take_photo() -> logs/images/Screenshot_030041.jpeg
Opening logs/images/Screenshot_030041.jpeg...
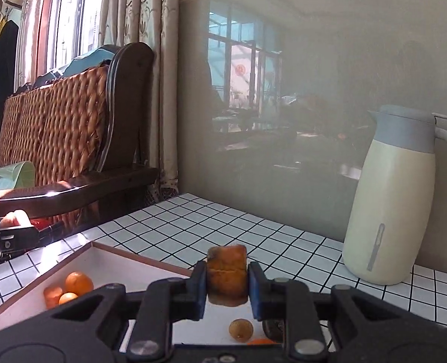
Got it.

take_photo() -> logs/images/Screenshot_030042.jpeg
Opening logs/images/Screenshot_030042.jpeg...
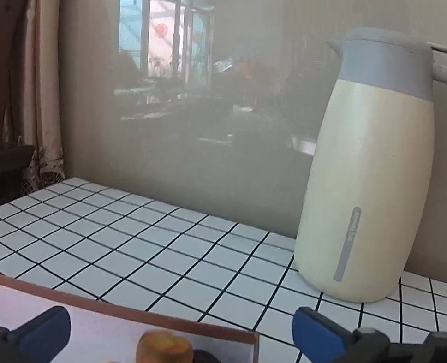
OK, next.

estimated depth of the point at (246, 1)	17.2 inches
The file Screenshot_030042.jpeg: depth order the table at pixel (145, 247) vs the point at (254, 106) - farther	the point at (254, 106)
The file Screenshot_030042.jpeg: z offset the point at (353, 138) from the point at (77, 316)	3.0 inches
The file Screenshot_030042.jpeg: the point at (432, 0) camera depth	13.1 inches
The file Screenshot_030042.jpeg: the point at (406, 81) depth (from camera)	10.7 inches
